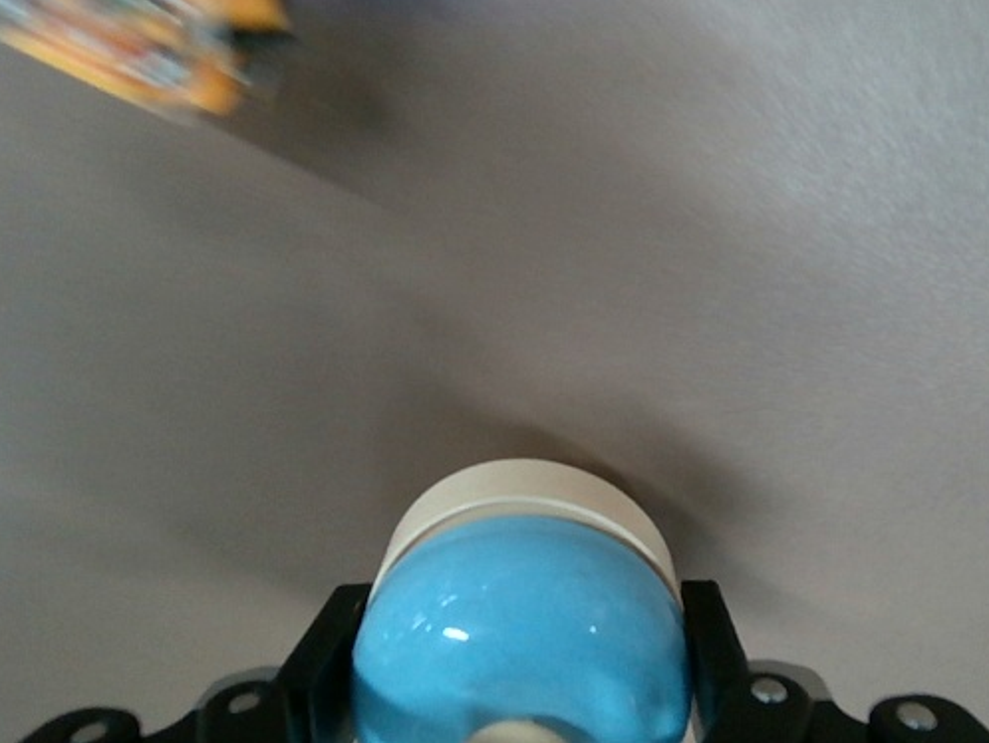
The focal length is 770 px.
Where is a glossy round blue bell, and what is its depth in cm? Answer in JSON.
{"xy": [521, 654], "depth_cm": 11.7}
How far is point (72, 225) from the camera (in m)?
0.147
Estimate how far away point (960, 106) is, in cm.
13.3
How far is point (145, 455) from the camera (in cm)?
16.1
